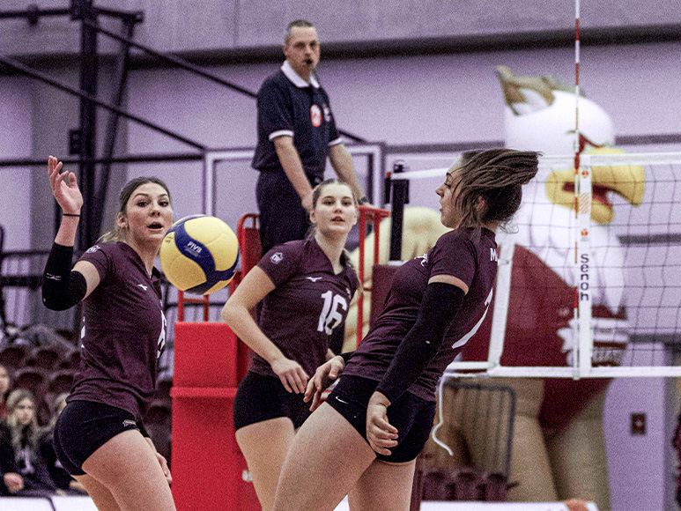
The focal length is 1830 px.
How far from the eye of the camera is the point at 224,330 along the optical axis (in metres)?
8.79

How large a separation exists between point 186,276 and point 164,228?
1819 millimetres

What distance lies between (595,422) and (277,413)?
9.16 meters

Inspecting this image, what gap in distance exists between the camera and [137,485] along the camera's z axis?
18.1 ft

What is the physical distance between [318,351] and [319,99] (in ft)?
8.71

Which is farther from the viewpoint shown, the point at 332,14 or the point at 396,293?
the point at 332,14

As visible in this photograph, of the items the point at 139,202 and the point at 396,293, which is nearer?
the point at 396,293

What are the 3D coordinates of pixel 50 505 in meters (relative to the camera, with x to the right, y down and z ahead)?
(-1.57, 1.36, 9.95)

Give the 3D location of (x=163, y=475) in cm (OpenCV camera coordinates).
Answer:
(-55, 68, 570)

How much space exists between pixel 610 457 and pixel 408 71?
19.7 feet

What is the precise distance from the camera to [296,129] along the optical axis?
958 centimetres

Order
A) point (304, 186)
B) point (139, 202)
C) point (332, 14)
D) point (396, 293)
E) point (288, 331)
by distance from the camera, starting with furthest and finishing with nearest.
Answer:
point (332, 14) > point (304, 186) > point (288, 331) > point (139, 202) > point (396, 293)

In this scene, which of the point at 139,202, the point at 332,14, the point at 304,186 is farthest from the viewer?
the point at 332,14

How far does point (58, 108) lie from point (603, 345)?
1077 cm

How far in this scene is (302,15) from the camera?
73.0ft

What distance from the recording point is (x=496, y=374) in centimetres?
1083

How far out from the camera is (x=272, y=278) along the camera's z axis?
729 centimetres

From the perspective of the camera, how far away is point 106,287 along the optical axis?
5828mm

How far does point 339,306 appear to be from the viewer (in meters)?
7.51

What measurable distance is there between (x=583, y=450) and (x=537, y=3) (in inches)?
273

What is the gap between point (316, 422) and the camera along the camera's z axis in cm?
491

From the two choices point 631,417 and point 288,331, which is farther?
point 631,417

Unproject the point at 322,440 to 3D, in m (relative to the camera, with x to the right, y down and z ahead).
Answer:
(-0.05, 0.49, 4.86)
